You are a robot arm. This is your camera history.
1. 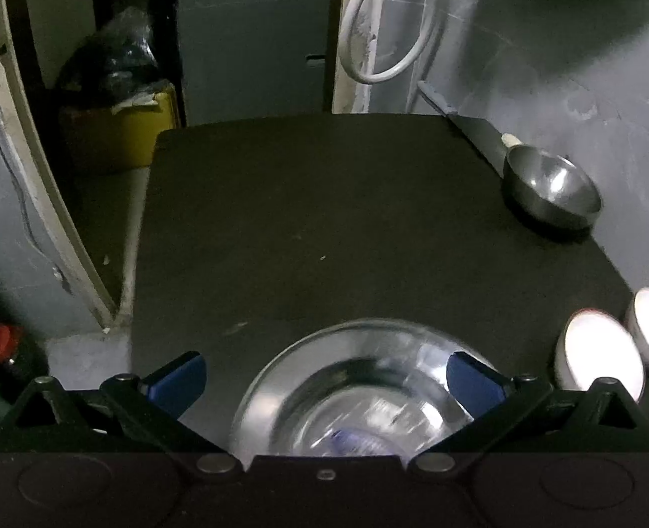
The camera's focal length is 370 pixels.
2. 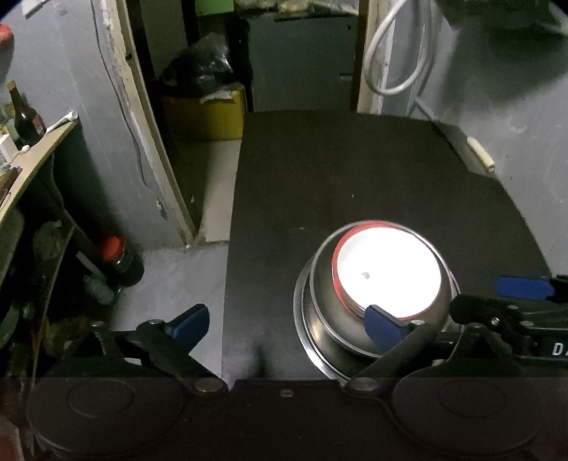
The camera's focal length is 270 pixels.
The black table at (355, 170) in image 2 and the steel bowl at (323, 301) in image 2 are 0.249 m apart.
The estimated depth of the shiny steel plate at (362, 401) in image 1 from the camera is 0.217 m.
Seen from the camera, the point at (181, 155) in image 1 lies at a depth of 0.399 m.
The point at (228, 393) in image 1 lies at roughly 0.225 m from the camera.
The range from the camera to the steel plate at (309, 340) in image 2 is 0.204 m.
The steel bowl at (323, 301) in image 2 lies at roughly 0.199 m from the camera.
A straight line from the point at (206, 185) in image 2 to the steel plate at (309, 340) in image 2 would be 1.401 m long.
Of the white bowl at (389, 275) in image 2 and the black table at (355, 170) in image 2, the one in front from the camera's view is the white bowl.
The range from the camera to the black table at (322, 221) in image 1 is 0.341 m.
